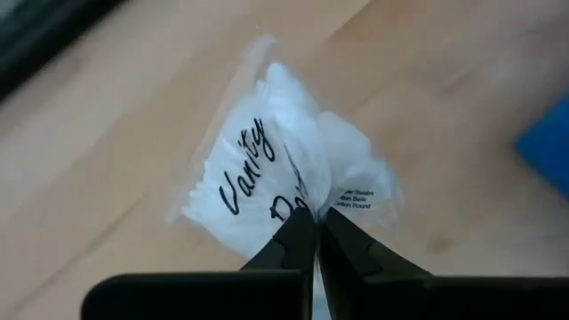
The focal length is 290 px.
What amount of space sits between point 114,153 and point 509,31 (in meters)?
0.260

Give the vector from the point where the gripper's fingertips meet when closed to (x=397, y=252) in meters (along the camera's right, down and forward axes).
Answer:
(0.054, 0.032, 0.056)

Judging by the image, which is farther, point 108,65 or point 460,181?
point 108,65

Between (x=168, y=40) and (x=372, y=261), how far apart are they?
0.191 meters

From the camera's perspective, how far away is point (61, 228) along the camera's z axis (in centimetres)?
17.9

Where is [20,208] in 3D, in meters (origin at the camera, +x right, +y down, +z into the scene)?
(-0.170, 0.029, 0.182)

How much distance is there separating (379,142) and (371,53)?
0.188 ft

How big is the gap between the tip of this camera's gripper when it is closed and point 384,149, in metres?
0.085

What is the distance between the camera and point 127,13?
19.5 centimetres

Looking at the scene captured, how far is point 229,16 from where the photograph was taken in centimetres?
19.0

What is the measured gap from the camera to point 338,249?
76 millimetres

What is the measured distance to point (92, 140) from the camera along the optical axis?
0.607ft

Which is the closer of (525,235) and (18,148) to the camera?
(525,235)

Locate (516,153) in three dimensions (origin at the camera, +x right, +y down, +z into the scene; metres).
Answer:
(0.135, -0.006, 0.167)

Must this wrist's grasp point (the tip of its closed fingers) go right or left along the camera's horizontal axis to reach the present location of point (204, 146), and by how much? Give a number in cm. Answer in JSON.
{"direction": "left", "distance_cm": 6.1}

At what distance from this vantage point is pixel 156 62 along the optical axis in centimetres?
18.9

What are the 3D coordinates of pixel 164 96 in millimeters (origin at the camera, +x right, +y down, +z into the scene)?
(-79, -43, 186)

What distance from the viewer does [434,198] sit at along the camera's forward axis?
0.550 feet

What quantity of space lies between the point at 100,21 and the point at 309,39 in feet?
0.469

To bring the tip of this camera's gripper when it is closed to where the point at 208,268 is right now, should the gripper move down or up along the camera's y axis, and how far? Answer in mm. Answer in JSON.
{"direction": "down", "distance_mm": 44}

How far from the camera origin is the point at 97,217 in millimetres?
178

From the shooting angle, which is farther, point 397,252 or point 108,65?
point 108,65

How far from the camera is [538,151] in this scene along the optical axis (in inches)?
5.94

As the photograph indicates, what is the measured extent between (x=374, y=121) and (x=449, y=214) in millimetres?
69

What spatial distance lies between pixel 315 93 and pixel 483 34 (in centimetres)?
11.2
